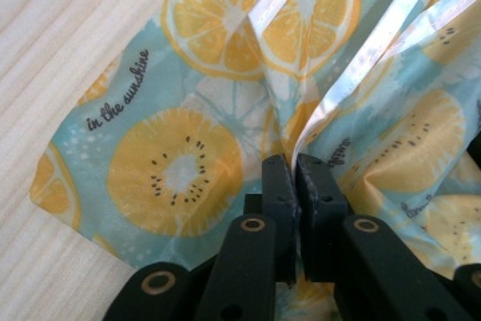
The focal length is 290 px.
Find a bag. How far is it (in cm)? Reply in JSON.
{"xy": [177, 161], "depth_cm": 9.6}
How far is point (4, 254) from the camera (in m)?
0.108
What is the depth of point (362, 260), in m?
0.059
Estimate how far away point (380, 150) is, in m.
0.096
